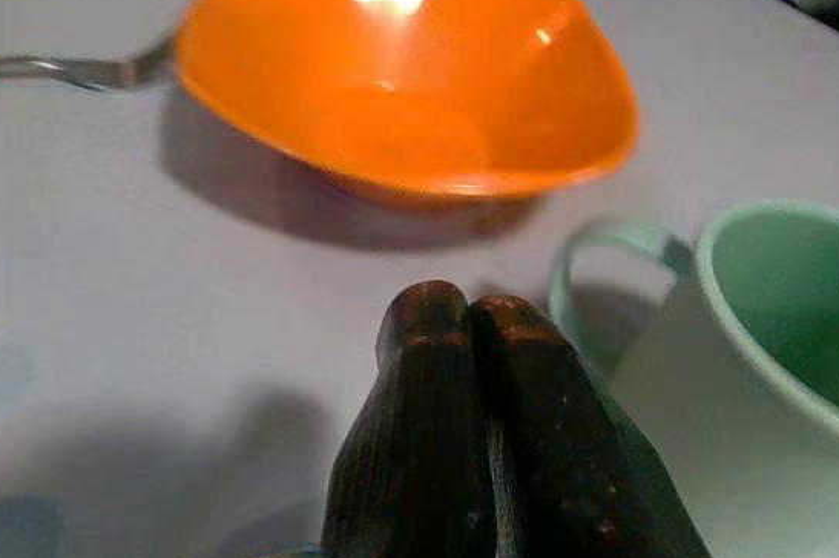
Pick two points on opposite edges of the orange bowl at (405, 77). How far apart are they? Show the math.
True size ≈ 18.1 cm
Edges: (183, 28), (635, 129)
Size in the image = sqrt((635 - 183)^2 + (129 - 28)^2) = 463 px
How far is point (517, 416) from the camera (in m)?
0.07
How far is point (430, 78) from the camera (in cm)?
31.9
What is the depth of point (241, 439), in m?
0.19
